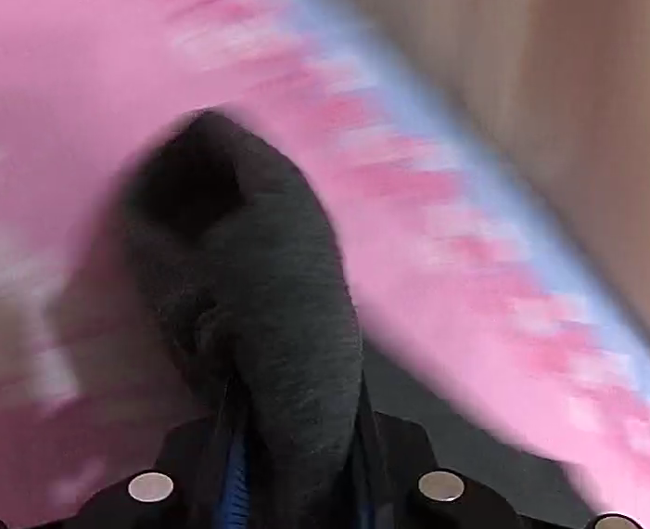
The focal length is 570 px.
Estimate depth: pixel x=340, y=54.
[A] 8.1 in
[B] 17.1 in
[B] 17.1 in
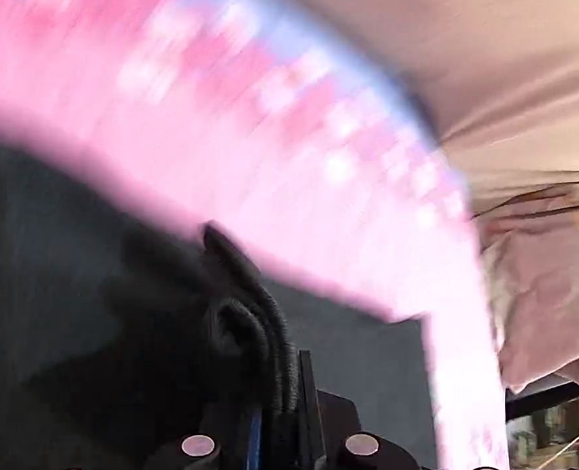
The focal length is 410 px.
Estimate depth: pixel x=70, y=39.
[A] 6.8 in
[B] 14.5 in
[A] 6.8 in
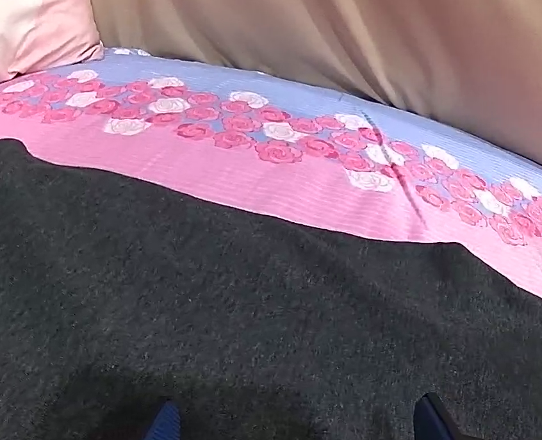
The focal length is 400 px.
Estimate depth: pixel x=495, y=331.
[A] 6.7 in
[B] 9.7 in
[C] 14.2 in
[A] 6.7 in
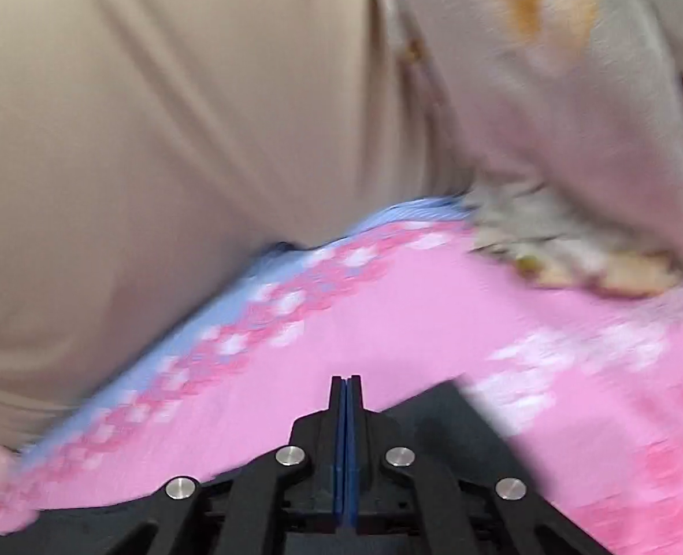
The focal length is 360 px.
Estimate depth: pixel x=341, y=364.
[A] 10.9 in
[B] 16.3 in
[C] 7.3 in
[A] 10.9 in
